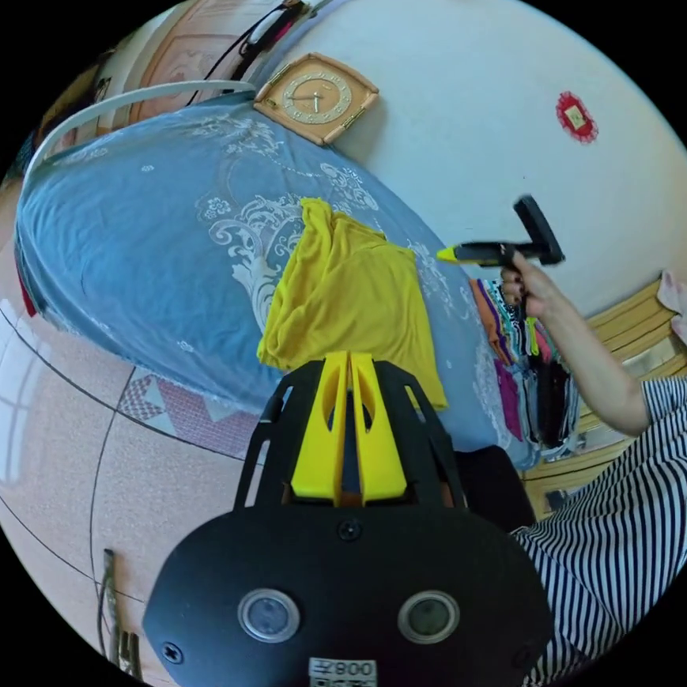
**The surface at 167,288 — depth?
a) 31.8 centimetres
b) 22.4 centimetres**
a

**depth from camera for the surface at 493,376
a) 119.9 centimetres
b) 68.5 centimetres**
a

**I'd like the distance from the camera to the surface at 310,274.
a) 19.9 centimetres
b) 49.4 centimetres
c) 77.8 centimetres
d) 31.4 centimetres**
b

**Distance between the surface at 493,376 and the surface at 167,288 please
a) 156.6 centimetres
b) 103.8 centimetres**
a

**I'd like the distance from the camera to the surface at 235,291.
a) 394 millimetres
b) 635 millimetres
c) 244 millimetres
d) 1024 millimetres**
a

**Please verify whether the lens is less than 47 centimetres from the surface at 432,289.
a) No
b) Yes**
a

